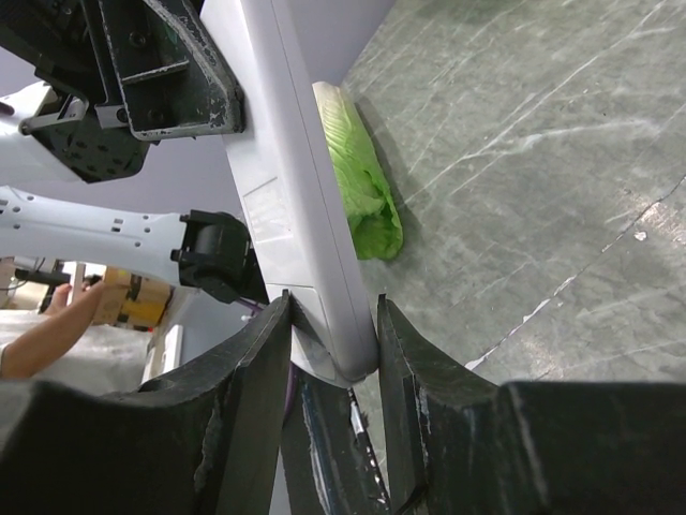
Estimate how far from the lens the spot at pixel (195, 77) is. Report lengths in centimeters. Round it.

15 centimeters

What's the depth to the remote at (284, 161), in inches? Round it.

5 inches

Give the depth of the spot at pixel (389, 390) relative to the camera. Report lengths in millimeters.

103 millimeters

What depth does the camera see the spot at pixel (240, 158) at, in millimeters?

146 millimeters

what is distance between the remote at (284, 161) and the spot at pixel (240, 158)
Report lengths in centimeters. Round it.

3 centimeters

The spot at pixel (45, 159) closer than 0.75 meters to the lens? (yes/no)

yes

